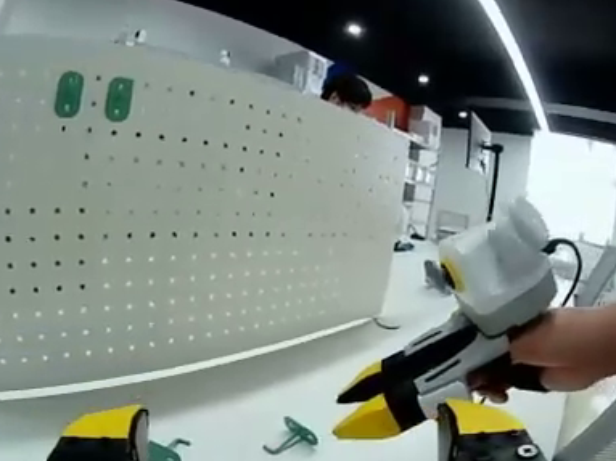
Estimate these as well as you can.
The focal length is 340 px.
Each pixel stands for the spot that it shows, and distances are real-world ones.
The distance of point column 160, row 270 from point column 468, row 212 is about 5.478 meters.
Ranking point column 20, row 101 and point column 468, row 212 by depth, the farther comes out as point column 468, row 212.
The image puts point column 150, row 12 at a depth of 2.224 meters.
The 3D distance between point column 121, row 20 and point column 44, row 291 comes to 2.836 meters.
Point column 150, row 12 and point column 20, row 101 sit about 2.876 meters from each other.
From the lens, point column 121, row 20 is about 2.070 meters away.
Along the camera's viewing axis, point column 44, row 291 is 0.254 meters out.
